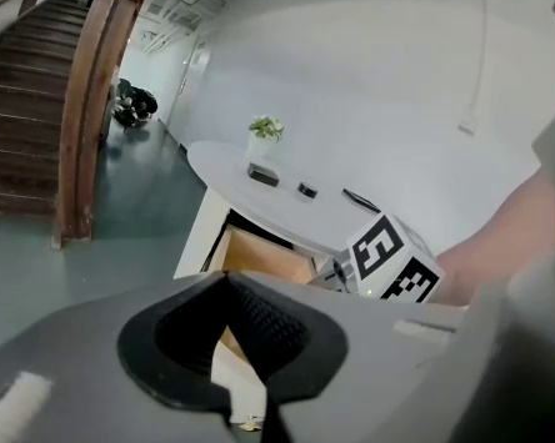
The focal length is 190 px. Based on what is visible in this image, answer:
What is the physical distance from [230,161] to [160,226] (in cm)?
101.7

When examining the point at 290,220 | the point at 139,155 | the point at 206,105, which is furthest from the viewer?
the point at 206,105

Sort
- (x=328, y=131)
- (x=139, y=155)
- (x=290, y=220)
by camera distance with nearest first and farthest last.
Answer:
(x=290, y=220) < (x=328, y=131) < (x=139, y=155)

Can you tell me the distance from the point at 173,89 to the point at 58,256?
389.3cm

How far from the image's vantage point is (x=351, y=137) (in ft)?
3.529

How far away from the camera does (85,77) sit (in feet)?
0.997

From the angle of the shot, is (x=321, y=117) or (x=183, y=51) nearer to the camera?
(x=321, y=117)

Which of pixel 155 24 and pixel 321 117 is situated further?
pixel 155 24

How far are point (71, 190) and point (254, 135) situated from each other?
0.834 meters

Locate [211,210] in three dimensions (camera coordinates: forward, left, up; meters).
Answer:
(0.429, 0.154, 0.024)

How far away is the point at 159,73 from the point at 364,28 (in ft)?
16.077

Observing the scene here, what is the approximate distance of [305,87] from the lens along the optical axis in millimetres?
1211

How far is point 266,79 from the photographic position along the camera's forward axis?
142.0 cm

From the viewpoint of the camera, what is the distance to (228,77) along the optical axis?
175.8cm

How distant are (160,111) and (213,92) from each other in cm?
247.5

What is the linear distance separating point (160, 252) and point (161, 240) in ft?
0.360

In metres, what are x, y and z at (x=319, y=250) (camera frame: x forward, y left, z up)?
(0.281, -0.060, -0.041)

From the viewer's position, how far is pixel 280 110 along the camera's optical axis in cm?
136.8

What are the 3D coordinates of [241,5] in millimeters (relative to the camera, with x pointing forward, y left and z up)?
(1502, 273, 2877)

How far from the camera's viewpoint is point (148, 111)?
2.881 meters

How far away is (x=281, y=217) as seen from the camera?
289mm

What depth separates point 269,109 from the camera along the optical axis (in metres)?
1.435

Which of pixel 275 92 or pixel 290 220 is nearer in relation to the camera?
pixel 290 220
